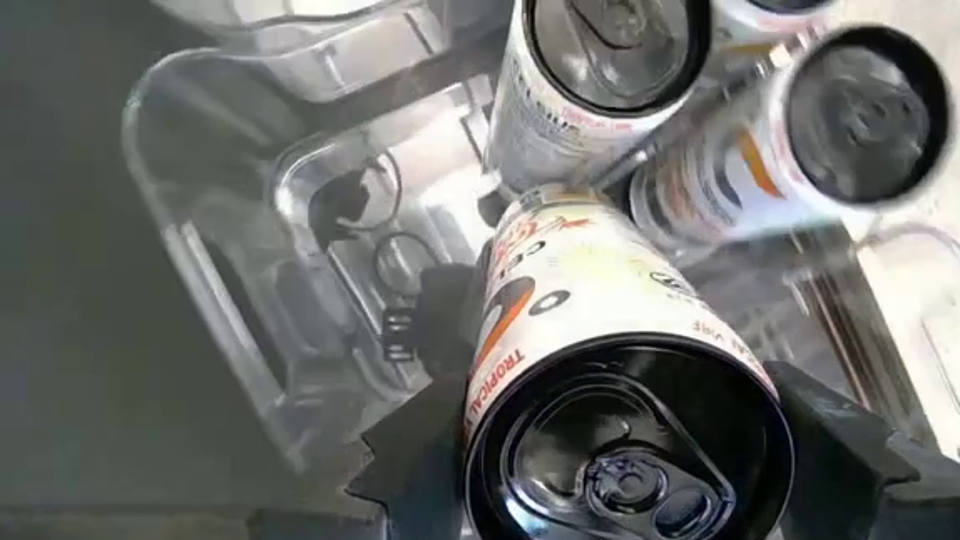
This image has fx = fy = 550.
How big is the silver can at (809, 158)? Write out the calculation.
Real size ≈ 12.1 cm
Endpoints: (680, 248), (939, 69)
Size in the image = √((939 − 680)² + (248 − 69)²) = 315 px
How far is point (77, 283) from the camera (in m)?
0.271
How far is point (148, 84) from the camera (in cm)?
27.6
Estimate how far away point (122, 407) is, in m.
0.275
